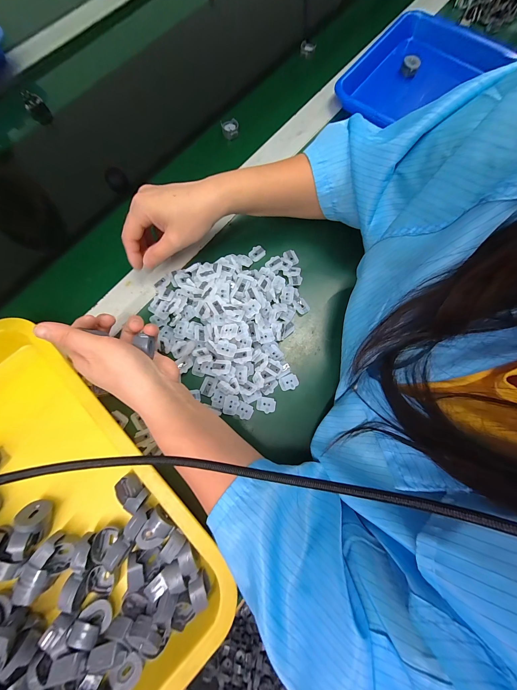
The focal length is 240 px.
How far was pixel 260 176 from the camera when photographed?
0.25m

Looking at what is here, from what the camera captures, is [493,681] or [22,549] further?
[22,549]

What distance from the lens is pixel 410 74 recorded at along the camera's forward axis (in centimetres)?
38.1

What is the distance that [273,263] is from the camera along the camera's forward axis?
0.31 m

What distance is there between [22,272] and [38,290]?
2.615 ft

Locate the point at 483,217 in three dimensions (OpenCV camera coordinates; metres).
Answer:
(0.137, -0.078, 0.148)

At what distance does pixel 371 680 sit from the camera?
144 millimetres

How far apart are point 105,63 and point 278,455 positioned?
819 millimetres

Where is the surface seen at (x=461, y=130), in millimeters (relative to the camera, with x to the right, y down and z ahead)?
(161, -171, 190)

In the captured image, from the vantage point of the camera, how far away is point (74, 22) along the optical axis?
461mm

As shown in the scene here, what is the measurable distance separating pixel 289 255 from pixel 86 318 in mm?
245

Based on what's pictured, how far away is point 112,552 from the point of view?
0.23 metres

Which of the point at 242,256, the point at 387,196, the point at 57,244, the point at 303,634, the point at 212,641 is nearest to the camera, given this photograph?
the point at 303,634

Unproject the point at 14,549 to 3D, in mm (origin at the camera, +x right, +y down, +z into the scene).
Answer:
(-218, 182, 221)

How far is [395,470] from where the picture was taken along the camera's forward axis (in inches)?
6.89

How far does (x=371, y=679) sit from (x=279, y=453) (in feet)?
0.51

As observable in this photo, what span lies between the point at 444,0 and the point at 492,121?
0.61 metres

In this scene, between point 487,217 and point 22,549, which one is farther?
point 22,549

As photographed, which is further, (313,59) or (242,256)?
(313,59)

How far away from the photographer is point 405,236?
21.1cm

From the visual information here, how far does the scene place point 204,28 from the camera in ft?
1.68

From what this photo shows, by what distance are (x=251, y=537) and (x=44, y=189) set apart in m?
1.11

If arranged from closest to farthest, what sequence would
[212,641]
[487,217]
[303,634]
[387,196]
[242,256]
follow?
[487,217], [303,634], [212,641], [387,196], [242,256]
